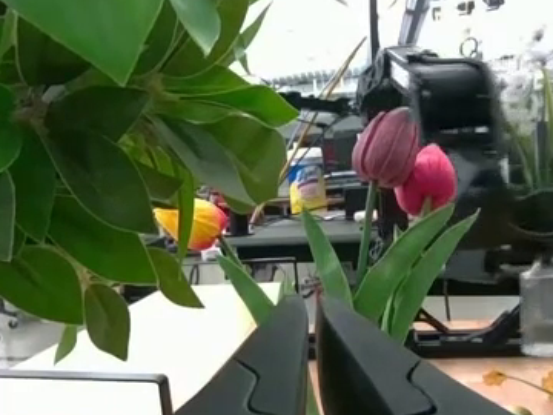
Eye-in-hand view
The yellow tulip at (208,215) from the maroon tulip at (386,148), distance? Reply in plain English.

Roughly 119 mm.

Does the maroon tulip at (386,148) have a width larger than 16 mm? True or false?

True

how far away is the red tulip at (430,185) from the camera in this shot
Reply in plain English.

Around 297 mm.

